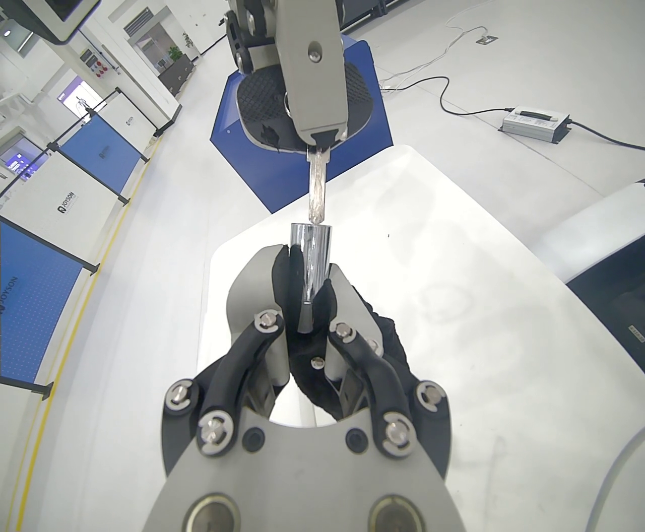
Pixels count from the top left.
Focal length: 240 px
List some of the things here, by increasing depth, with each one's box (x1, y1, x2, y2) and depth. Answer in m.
black cloth: [286, 281, 419, 420], 0.110 m
blue partition panel: [211, 36, 393, 213], 0.675 m
silver power adapter: [499, 106, 570, 144], 1.010 m
white partition panel: [0, 153, 117, 261], 2.829 m
blue partition panel: [60, 115, 141, 192], 3.629 m
white partition panel: [99, 94, 156, 153], 4.354 m
green potted plant: [168, 46, 183, 62], 5.211 m

